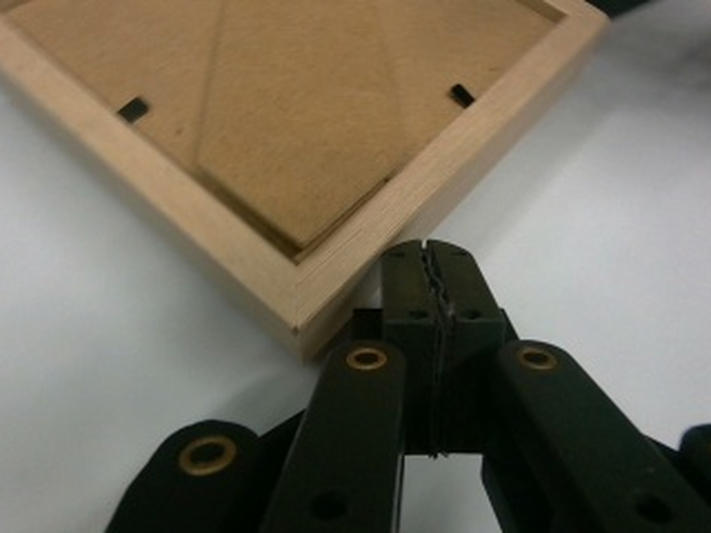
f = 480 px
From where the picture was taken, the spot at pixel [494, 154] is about 13 centimetres away.
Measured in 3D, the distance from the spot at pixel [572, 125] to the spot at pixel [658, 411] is 9 centimetres.
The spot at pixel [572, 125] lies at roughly 15 centimetres from the camera.
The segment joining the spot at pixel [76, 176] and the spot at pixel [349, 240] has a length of 9 centimetres.
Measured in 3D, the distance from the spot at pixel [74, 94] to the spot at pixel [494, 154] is 10 centimetres.
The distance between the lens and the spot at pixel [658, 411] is 11 centimetres.
